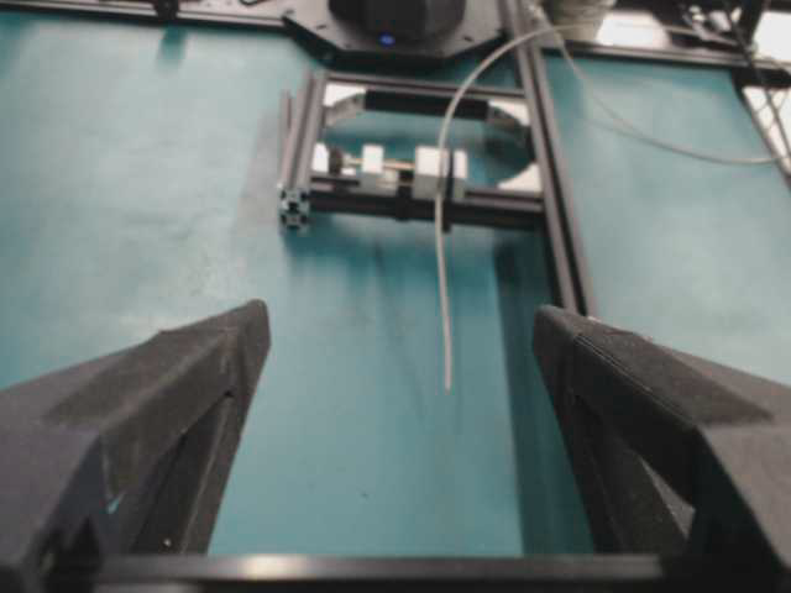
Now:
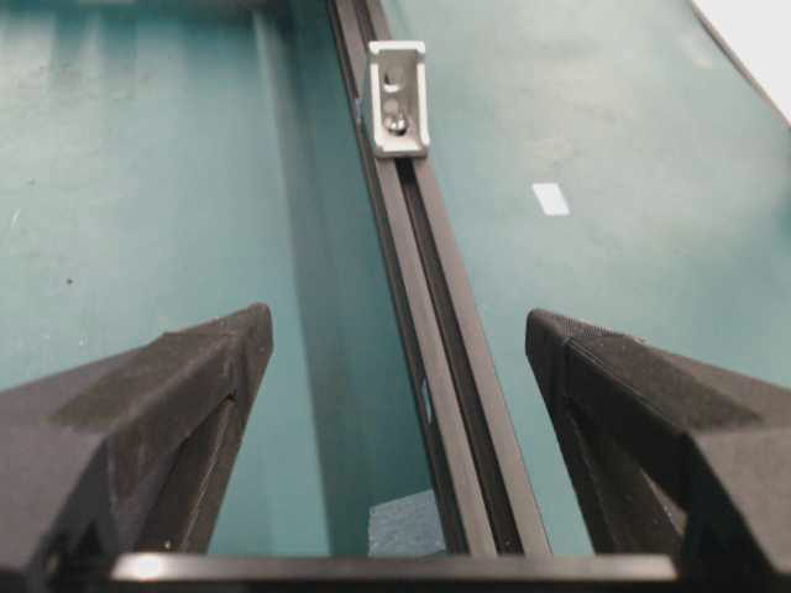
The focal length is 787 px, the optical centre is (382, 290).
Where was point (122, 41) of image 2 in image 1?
[394, 289]
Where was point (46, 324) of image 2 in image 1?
[349, 526]
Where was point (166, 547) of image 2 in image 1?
on the gripper
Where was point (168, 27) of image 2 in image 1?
[426, 279]
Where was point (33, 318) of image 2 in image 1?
[341, 520]
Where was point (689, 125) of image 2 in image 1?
out of view
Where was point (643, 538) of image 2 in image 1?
on the gripper
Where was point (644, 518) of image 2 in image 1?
on the gripper
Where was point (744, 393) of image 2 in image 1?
on the gripper
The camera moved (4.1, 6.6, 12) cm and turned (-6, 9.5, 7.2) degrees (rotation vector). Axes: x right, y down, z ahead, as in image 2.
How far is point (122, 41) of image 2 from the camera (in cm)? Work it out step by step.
In image 1: (394, 289)
Lens distortion: small
Corrected for the turn = (394, 289) rotated by (6, -9.5, -7.2) degrees = (257, 213)
Shift in y = 213 - 41 = 172 px
Pixels from centre = 213 - 290 = -77 px
Depth = (focal length · move down - pixels from centre · move ahead) / shift = (787 · 6.6 - (-77) · 12) / 172 = (5194.2 - (-924)) / 172 = 6118.2 / 172 = 35.6 cm
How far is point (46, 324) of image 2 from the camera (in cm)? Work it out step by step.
In image 1: (349, 526)
Lens distortion: small
Corrected for the turn = (349, 526) rotated by (6, -9.5, -7.2) degrees = (244, 452)
Shift in x = 244 - 46 = 198 px
Pixels from centre = 244 - 382 = -138 px
Depth = (focal length · move right - pixels from centre · move ahead) / shift = (787 · 4.1 - (-138) · 12) / 198 = (3226.7 - (-1656)) / 198 = 4882.7 / 198 = 24.7 cm
